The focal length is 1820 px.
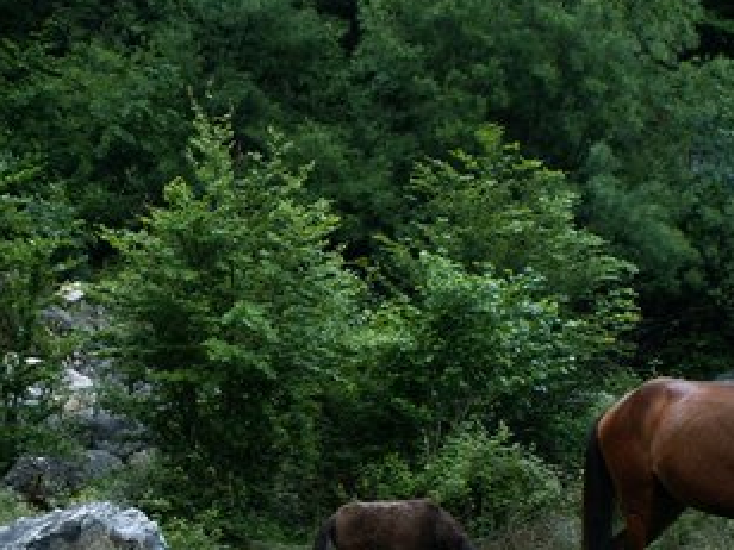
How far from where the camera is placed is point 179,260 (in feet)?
81.3

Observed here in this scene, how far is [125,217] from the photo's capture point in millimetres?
37138

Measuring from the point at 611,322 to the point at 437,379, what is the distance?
5512 millimetres

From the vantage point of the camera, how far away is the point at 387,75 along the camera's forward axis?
3718 centimetres

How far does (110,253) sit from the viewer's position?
3759 cm

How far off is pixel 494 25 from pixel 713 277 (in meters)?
7.04

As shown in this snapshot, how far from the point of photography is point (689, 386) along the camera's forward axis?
1560 centimetres

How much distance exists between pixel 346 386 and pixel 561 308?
5.90 metres

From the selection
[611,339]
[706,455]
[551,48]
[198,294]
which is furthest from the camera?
[551,48]

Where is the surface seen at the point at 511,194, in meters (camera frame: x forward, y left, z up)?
(33.79, -2.65, 1.48)

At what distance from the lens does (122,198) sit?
37441 millimetres

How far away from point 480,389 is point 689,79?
14038 mm

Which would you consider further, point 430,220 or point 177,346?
point 430,220

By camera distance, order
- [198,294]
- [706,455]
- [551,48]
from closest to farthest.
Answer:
[706,455]
[198,294]
[551,48]

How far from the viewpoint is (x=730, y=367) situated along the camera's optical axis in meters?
38.2

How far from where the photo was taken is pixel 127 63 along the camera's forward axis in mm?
39458

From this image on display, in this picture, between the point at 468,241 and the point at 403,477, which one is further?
the point at 468,241

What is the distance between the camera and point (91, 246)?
37811 mm

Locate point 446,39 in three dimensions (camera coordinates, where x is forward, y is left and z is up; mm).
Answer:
(36898, -1595, 4712)

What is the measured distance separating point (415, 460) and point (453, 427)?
31.3 inches

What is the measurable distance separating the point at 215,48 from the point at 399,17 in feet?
14.6

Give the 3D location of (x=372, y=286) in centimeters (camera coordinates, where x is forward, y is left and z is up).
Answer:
(3671, -12, -24)

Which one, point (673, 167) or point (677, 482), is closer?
point (677, 482)
